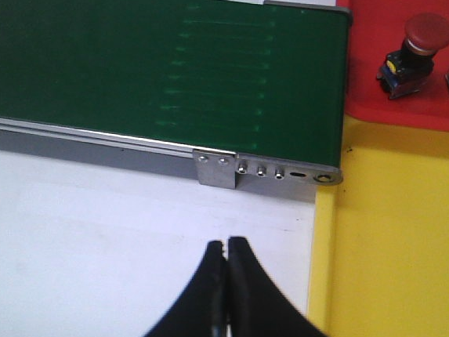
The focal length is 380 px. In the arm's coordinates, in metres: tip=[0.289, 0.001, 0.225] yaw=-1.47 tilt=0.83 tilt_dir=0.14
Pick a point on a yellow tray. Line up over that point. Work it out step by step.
Yellow tray: pixel (407, 244)
Where the gripper would land: (244, 326)
Offset right in the image ≈ 0.136 m
Offset up in the image ≈ 0.061 m
Image right, in the arm's axes = (cos(yaw), sin(yaw)) = (cos(-1.47), sin(-1.47)) = (0.101, -0.995)
Image up, in the arm's axes = (-sin(yaw), cos(yaw)) = (0.995, 0.101)
Move = offset right × image right + offset up × image up = 0.136 × (0.101, -0.995) + 0.061 × (0.995, 0.101) = (0.074, -0.129) m
Goal = tip + move = (0.289, 0.001) + (0.074, -0.129) = (0.363, -0.128) m
Length of the move = √(0.074² + (-0.129)²) = 0.149 m
Lined up already (within 0.02 m)? 0.149 ≥ 0.02, so no
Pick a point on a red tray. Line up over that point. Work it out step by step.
Red tray: pixel (367, 79)
Where the gripper would land: (244, 326)
Offset right in the image ≈ 0.130 m
Offset up in the image ≈ 0.226 m
Image right, in the arm's axes = (cos(yaw), sin(yaw)) = (cos(-1.47), sin(-1.47)) = (0.101, -0.995)
Image up, in the arm's axes = (-sin(yaw), cos(yaw)) = (0.995, 0.101)
Move = offset right × image right + offset up × image up = 0.130 × (0.101, -0.995) + 0.226 × (0.995, 0.101) = (0.238, -0.107) m
Goal = tip + move = (0.289, 0.001) + (0.238, -0.107) = (0.527, -0.106) m
Length of the move = √(0.238² + (-0.107)²) = 0.261 m
Lined up already (within 0.02 m)? 0.261 ≥ 0.02, so no
